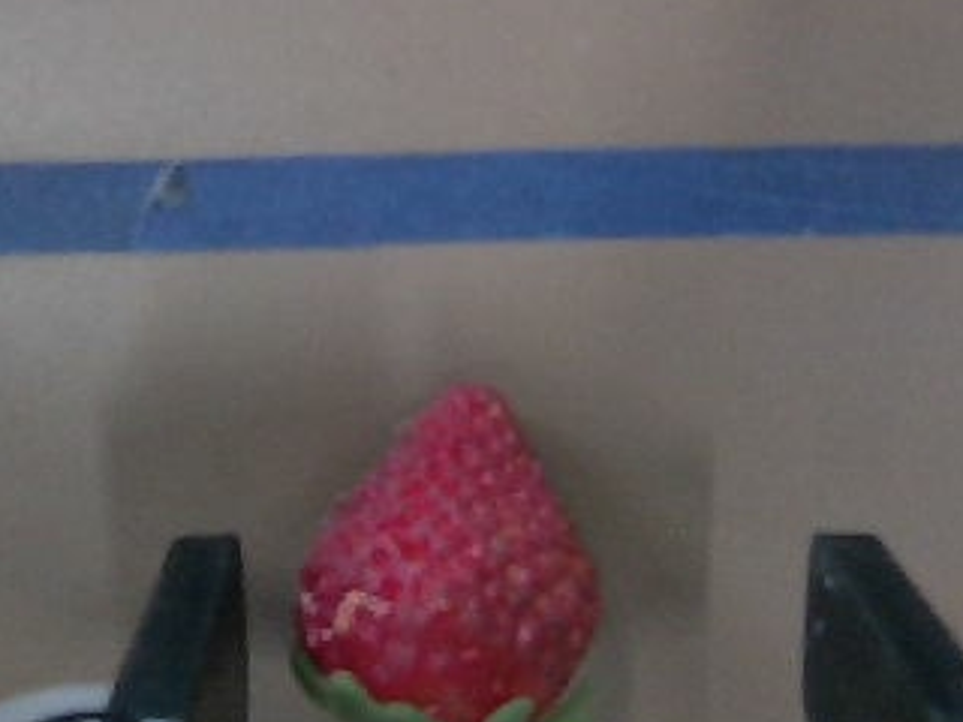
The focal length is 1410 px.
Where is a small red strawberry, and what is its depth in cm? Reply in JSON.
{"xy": [449, 594], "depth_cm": 13.1}
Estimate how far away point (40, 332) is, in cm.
15.1
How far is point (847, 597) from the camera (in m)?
0.142
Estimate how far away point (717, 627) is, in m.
0.162
